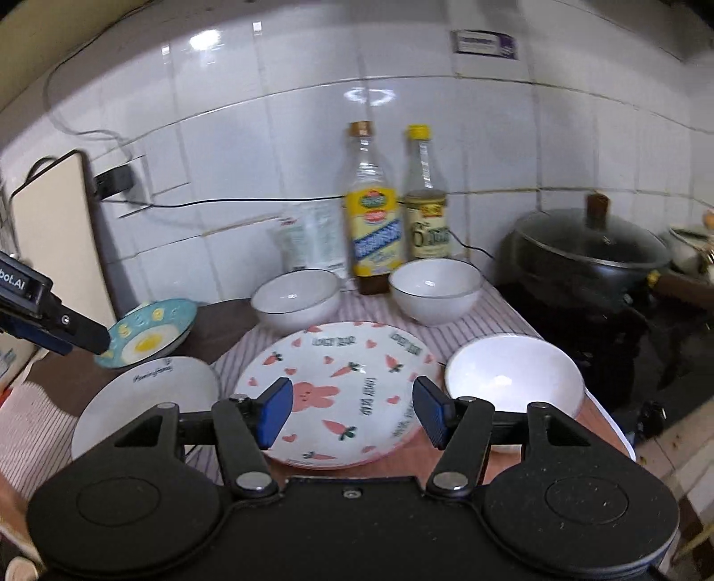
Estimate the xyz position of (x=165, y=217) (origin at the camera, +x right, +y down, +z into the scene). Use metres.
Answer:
(-0.323, -0.164, 0.495)

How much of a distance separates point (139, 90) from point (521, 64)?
648mm

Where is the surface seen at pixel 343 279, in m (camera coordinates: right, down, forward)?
(-0.012, -0.052, 0.518)

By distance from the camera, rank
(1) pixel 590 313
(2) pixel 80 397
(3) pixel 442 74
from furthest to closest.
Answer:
(3) pixel 442 74, (2) pixel 80 397, (1) pixel 590 313

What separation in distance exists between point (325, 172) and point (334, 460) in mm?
413

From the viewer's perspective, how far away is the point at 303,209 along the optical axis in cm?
50.4

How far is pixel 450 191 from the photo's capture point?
0.508 m

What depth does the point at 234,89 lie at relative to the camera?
0.404m

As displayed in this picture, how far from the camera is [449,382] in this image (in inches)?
9.74

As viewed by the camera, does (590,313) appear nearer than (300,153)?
Yes

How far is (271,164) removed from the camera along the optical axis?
18.58 inches

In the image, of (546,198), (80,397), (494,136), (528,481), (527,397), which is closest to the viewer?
(528,481)

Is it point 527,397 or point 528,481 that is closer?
point 528,481

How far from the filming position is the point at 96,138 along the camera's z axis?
0.399 meters

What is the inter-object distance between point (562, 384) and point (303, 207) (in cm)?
43.3

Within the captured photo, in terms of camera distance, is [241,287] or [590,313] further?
[241,287]

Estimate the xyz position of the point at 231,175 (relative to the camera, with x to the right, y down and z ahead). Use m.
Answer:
(-0.191, -0.217, 0.474)

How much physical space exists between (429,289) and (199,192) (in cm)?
39.5

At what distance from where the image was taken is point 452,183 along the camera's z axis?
502mm

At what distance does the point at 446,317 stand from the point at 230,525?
367 mm

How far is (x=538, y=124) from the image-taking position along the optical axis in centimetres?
44.6

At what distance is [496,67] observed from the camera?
15.72 inches
